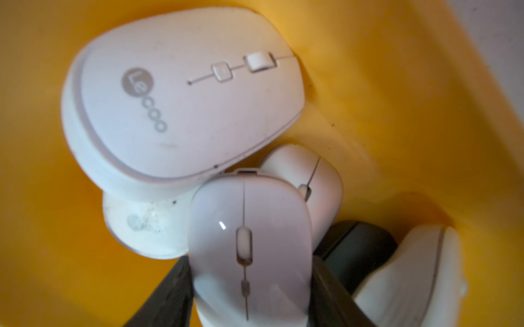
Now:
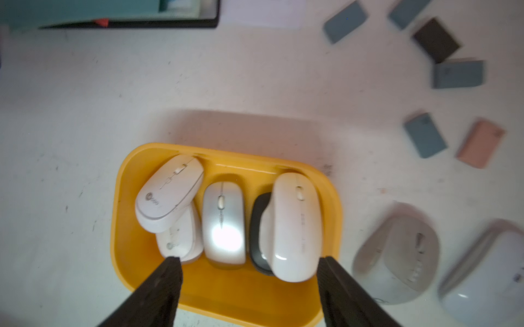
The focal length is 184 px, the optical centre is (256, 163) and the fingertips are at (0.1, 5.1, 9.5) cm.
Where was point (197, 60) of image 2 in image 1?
out of view
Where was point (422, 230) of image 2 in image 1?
out of view
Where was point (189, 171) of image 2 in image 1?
[281, 89]
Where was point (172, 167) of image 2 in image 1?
[241, 39]
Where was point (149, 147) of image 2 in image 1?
out of view
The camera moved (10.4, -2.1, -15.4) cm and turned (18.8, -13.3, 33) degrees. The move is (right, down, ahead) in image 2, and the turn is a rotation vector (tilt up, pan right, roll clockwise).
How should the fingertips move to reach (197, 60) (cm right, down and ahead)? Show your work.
Match in image 1: out of view, so can't triangulate
Depth: about 26.3 cm
Right of the camera: about -8.5 cm
Down from the camera: about -13.8 cm
Offset = (right, down, depth) - fingertips = (-8.5, -13.8, 26.3) - (0.1, 5.1, 9.5) = (-8.6, -18.9, 16.8) cm
If I closed now, would that point be between the fingertips? no
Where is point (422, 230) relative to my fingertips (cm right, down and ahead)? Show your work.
Match in image 1: out of view, so can't triangulate
Depth: about 21.1 cm
Right of the camera: about 19.2 cm
Down from the camera: about 7.3 cm
Offset = (right, down, depth) - fingertips = (19.2, 7.3, 21.1) - (0.1, 5.1, 9.5) = (19.1, 2.2, 11.6) cm
If I closed now, would that point be between the fingertips? no
